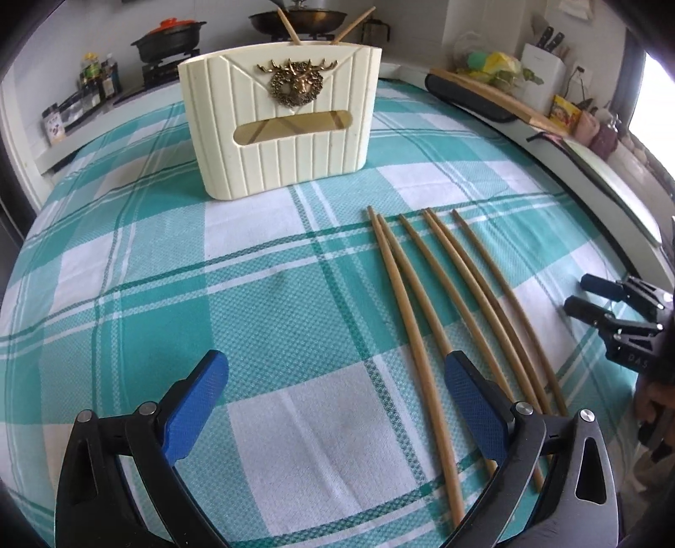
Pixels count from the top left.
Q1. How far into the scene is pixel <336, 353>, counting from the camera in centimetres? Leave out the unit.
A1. 13.6

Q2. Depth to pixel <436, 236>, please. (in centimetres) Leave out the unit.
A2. 19.6

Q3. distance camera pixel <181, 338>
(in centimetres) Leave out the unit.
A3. 13.3

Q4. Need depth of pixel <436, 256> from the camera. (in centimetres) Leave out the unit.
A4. 18.2

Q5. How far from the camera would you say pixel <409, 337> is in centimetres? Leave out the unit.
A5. 14.2

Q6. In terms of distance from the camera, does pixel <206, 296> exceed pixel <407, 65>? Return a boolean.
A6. false

